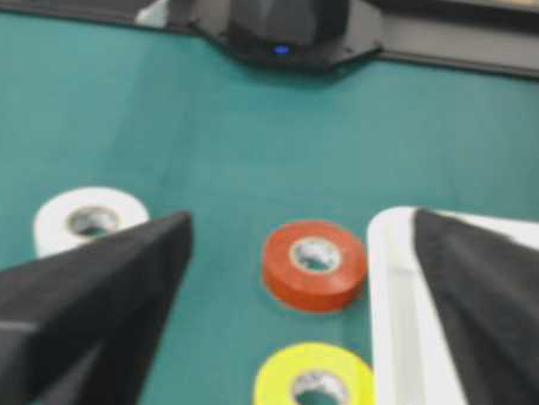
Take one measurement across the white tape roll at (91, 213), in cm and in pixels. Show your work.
True size ≈ 7.2 cm
Opposite edges: (33, 233), (132, 197)
Apparent size = √((132 − 33)² + (233 − 197)²) = 105 px
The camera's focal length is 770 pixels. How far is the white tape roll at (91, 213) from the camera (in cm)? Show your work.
Depth = focal length × true size / apparent size = 770 × 7.2 / 105 = 52.8 cm
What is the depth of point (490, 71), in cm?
80.3
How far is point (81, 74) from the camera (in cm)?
68.9
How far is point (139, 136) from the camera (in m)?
0.63
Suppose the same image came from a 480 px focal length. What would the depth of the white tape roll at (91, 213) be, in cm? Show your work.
Depth = focal length × true size / apparent size = 480 × 7.2 / 105 = 32.9 cm
